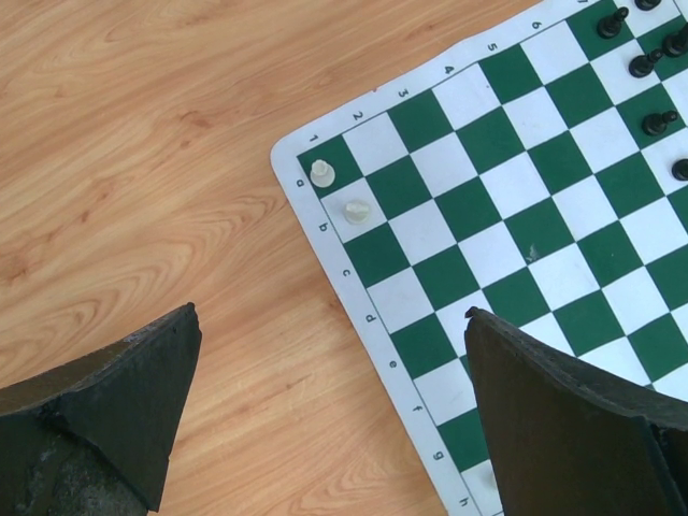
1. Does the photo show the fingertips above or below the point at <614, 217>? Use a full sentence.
The fingertips appear below the point at <614, 217> in the photo.
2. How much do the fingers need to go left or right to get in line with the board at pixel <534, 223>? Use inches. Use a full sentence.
The sideways correction needed to align the end effector with the board at pixel <534, 223> is 5.7 inches to the right.
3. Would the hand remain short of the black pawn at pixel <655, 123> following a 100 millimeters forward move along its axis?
yes
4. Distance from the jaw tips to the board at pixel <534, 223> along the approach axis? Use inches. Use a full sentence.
Counting only the direction the gripper points, the board at pixel <534, 223> is ahead of the jaw tips by 6.0 inches.
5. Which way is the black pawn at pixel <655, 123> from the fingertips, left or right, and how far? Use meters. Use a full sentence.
The TCP must translate sideways to align with the black pawn at pixel <655, 123>, by 0.225 meters to the right.
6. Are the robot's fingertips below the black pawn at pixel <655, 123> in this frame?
Yes.
